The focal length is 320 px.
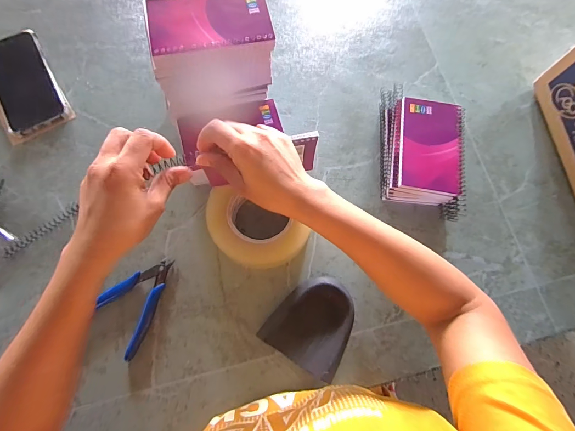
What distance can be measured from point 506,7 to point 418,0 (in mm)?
171

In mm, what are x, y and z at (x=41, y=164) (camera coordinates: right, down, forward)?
(-349, -74, 475)

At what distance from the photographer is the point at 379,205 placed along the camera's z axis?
1.502ft

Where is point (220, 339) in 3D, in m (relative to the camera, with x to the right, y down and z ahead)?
(-0.083, 0.155, 0.419)

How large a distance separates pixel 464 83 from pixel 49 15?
0.701 metres

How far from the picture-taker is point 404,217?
0.453 m

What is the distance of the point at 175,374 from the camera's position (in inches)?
16.10

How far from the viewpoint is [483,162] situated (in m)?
0.480

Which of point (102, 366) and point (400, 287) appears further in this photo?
point (102, 366)

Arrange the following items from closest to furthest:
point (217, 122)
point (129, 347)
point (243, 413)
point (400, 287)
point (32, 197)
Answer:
point (217, 122) < point (400, 287) < point (243, 413) < point (129, 347) < point (32, 197)

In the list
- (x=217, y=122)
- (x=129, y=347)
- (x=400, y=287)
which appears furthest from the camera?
(x=129, y=347)

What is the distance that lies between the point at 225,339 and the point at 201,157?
233 mm

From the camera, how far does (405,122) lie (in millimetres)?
416

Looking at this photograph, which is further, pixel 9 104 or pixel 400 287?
pixel 9 104

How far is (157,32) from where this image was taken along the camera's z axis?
34.5 cm

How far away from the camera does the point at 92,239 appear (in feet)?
0.898

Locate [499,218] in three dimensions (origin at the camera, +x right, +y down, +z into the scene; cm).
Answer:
(31.1, 0.4, 45.9)

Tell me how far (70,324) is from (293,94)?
0.409 metres

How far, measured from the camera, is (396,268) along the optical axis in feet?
1.053

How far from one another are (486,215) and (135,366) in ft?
1.667

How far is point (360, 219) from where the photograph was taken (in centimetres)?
31.7

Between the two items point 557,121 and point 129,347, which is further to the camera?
point 557,121

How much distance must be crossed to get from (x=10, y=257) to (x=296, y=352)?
1.280 ft
